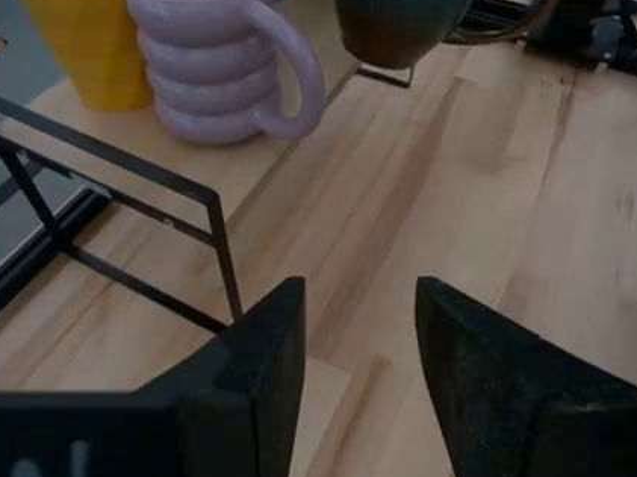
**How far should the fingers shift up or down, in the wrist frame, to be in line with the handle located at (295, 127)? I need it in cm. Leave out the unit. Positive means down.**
-0.4

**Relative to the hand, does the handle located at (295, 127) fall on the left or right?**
left

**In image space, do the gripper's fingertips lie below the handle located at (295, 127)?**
yes

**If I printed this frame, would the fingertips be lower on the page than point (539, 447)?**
no

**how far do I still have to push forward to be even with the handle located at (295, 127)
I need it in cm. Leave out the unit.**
20.8

